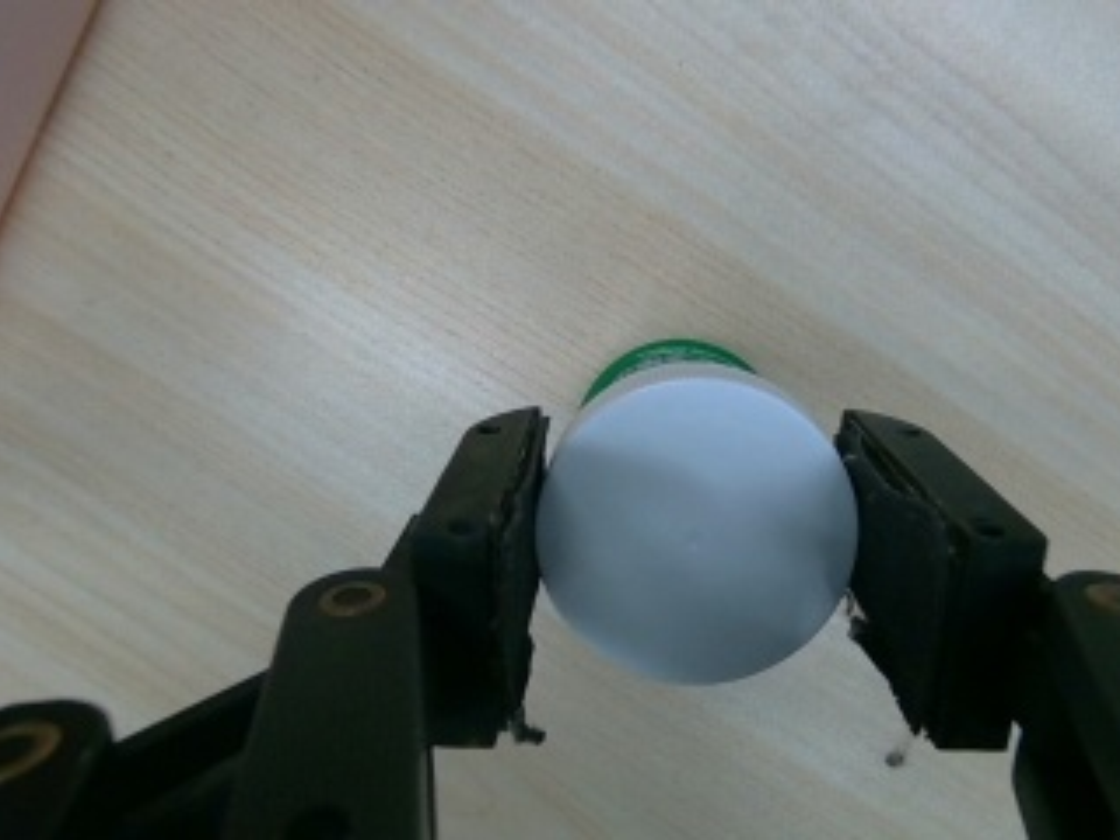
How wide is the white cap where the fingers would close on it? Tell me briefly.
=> Somewhere near 34 mm.
